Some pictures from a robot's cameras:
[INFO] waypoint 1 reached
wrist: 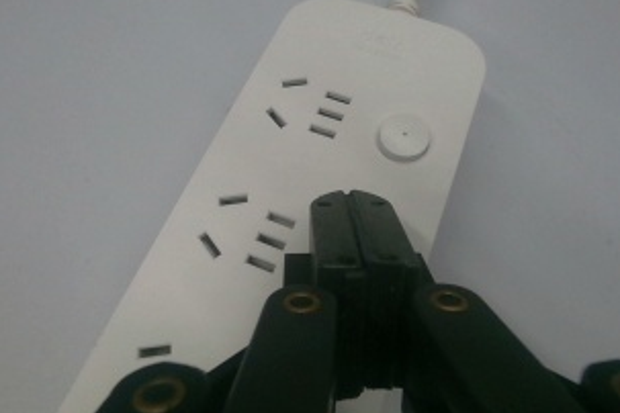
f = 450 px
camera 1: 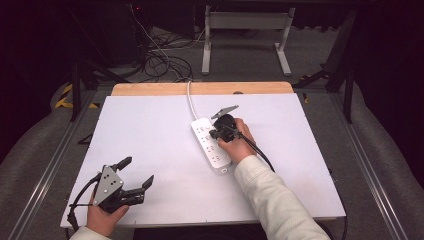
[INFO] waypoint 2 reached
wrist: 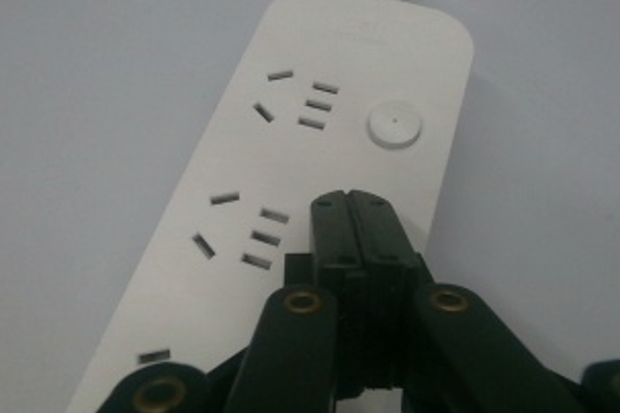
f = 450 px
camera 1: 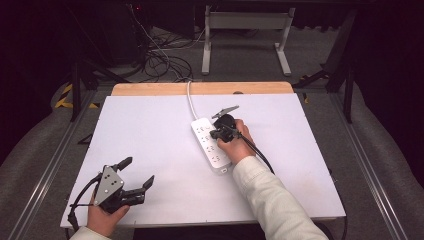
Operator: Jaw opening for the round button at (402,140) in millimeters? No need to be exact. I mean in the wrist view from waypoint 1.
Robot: 15 mm
